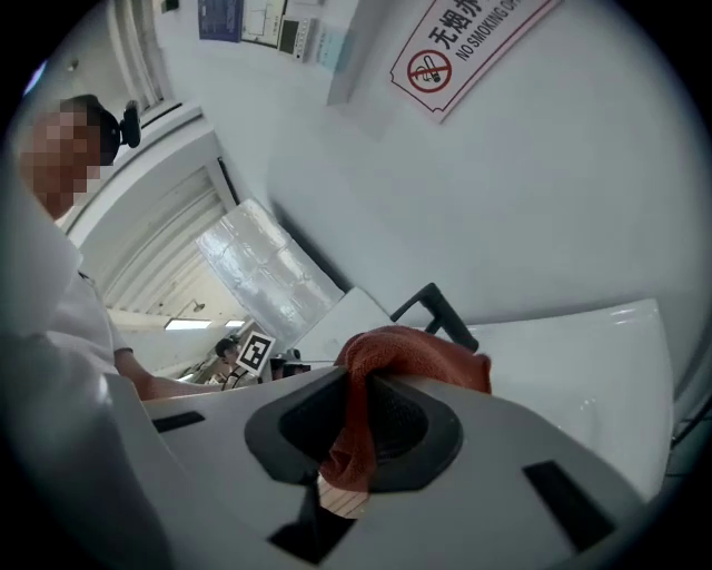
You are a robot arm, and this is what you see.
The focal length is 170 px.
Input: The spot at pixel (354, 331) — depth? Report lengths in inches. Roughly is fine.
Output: 25 in.
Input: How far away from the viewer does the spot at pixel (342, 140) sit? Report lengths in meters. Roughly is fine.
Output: 0.30 m.
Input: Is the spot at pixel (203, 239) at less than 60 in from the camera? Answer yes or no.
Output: Yes.
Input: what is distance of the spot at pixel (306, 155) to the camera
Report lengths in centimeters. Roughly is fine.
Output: 40 cm.
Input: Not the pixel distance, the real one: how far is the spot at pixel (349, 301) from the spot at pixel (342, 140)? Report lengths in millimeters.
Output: 537 mm.
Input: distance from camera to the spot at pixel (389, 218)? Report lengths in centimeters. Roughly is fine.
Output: 37 cm.
